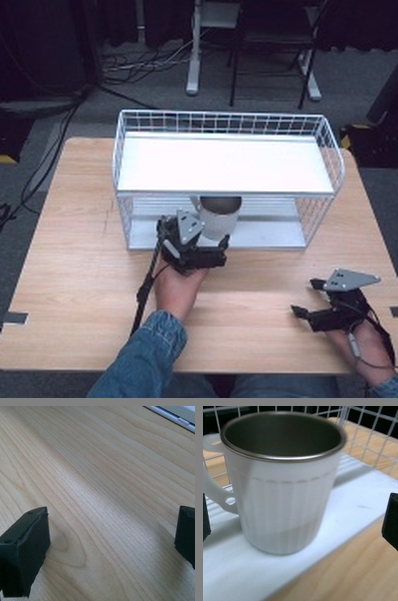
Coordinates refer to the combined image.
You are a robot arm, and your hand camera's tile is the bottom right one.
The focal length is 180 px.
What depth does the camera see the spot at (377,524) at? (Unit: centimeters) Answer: 23.9 cm
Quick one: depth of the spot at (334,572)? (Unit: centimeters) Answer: 18.0 cm
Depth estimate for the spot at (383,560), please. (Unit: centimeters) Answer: 20.2 cm
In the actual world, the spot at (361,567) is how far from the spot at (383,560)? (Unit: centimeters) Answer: 3.0 cm
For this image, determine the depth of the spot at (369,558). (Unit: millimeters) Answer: 201 mm
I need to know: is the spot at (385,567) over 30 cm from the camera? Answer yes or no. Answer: no
